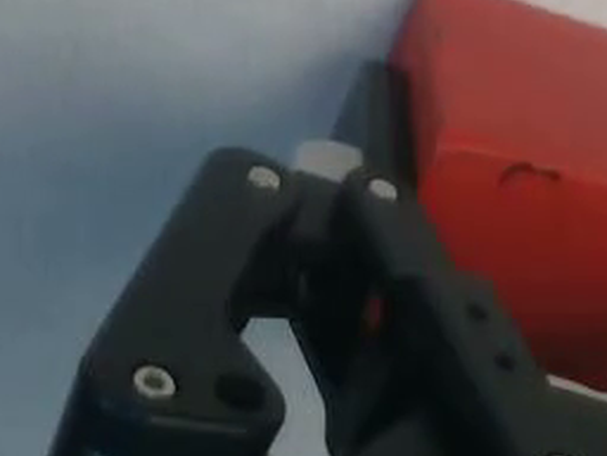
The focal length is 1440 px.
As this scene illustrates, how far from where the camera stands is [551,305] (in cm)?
21.9

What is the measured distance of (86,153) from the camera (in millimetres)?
275

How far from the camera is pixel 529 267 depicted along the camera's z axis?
21.6 cm

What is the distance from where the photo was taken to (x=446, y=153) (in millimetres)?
206

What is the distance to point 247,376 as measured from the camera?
153mm

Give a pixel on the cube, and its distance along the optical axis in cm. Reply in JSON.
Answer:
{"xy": [560, 203], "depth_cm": 21.0}

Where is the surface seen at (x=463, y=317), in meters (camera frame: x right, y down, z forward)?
(0.018, 0.010, 0.163)

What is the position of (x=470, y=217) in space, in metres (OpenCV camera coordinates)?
(0.024, -0.002, 0.211)

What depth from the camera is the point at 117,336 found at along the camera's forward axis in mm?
153

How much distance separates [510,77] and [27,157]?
0.312ft

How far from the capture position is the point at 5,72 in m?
0.263

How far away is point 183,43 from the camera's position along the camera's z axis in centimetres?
26.1

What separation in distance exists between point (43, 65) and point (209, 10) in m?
0.032
